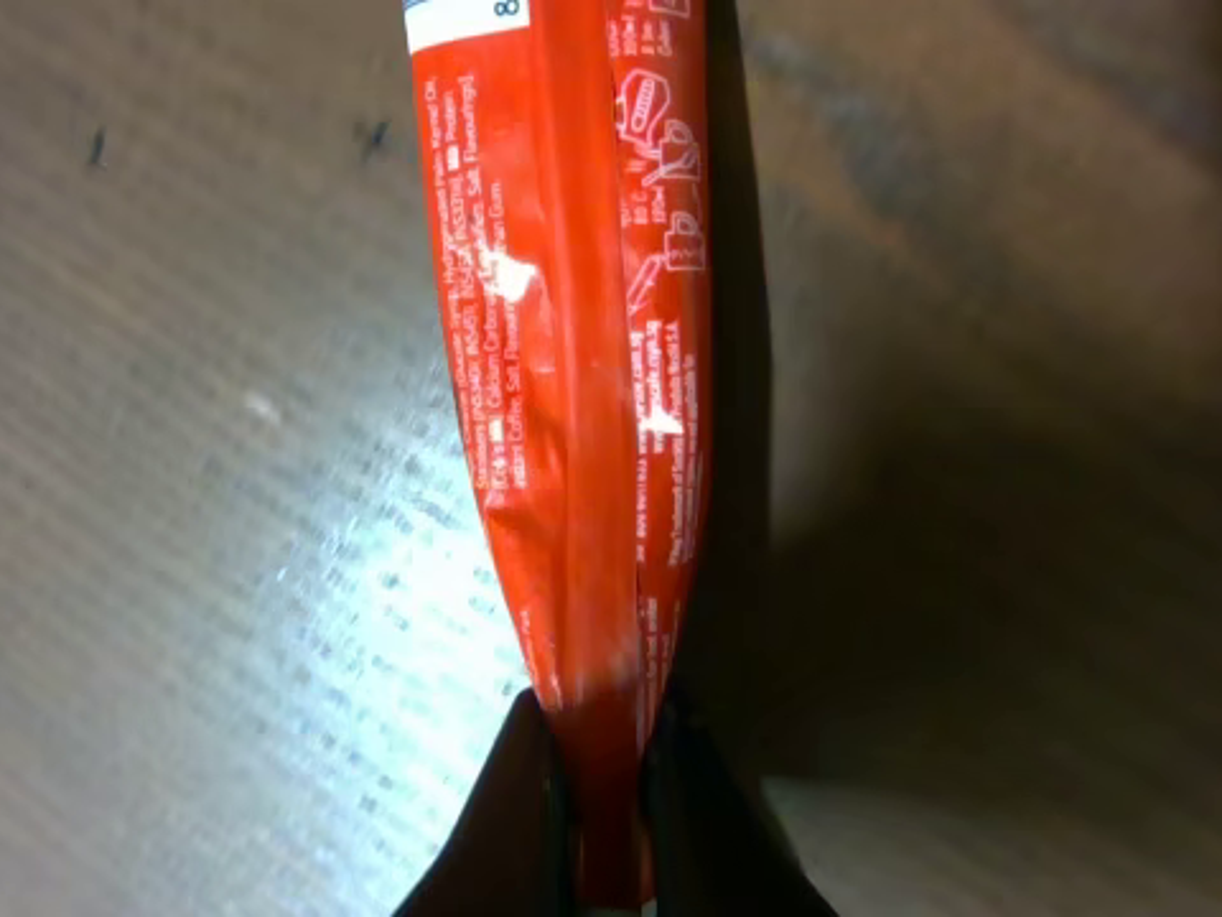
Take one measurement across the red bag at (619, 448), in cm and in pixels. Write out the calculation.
True span: about 2.5 cm
Endpoints: (467, 453), (703, 446)
Span in pixels = sqrt((703 - 467)^2 + (453 - 446)^2) = 236 px
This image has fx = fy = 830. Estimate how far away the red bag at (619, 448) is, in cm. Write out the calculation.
Distance = focal length * true span / span in pixels = 830 * 2.5 / 236 = 8.8 cm
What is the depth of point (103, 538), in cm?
11.3
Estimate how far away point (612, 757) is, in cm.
8.1
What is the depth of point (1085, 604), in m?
0.085
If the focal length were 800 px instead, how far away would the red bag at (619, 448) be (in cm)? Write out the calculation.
Distance = focal length * true span / span in pixels = 800 * 2.5 / 236 = 8.5 cm
